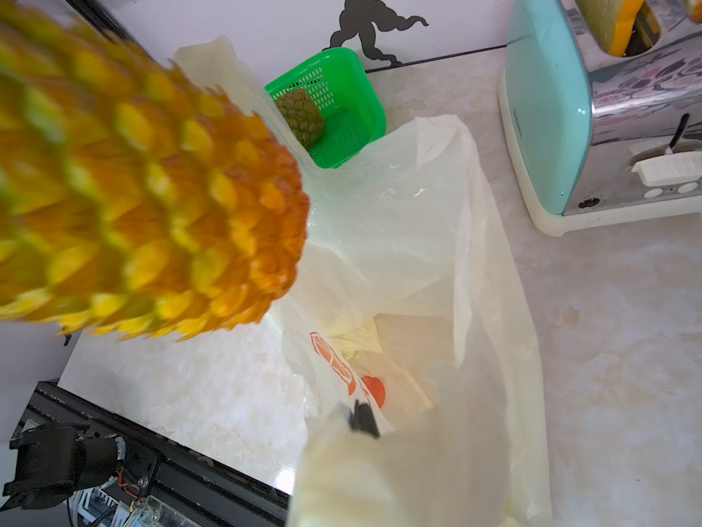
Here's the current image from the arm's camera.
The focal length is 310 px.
Of the spot at pixel column 522, row 43 and the spot at pixel column 431, row 80, the camera is closer to the spot at pixel column 522, row 43.
The Euclidean distance from the spot at pixel column 655, row 339 to the spot at pixel column 600, row 89 measures 25.4 cm.
In this image, the depth of the spot at pixel column 173, row 397 is roughly 53.5 cm.
Of the spot at pixel column 600, row 89 and the spot at pixel column 636, row 192, the camera is farther from the spot at pixel column 636, row 192.
From the look of it, the spot at pixel column 655, row 339 is 33.5 cm from the camera.
In camera coordinates, the spot at pixel column 551, row 439 has a depth of 33.9 cm.
